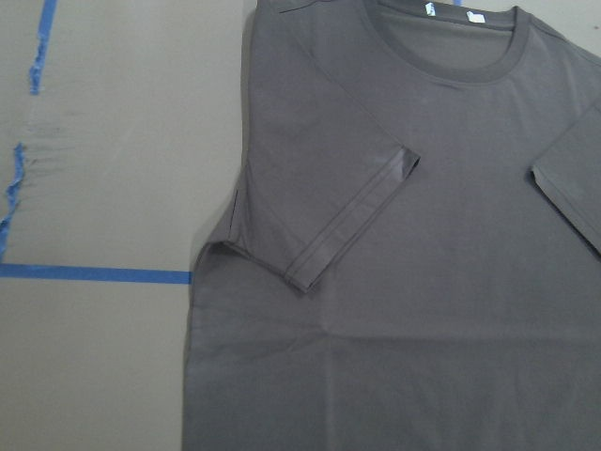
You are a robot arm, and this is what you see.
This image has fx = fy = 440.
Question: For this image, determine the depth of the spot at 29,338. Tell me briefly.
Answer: Looks like 304 mm.

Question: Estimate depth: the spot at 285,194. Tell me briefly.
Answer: 373 mm from the camera.

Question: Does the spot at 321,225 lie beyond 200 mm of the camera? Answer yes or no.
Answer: yes

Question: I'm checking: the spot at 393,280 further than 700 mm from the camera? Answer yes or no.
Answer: no

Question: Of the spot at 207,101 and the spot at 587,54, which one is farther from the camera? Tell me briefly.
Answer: Probably the spot at 587,54.

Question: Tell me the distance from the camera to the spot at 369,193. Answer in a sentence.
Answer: It's 390 mm away.

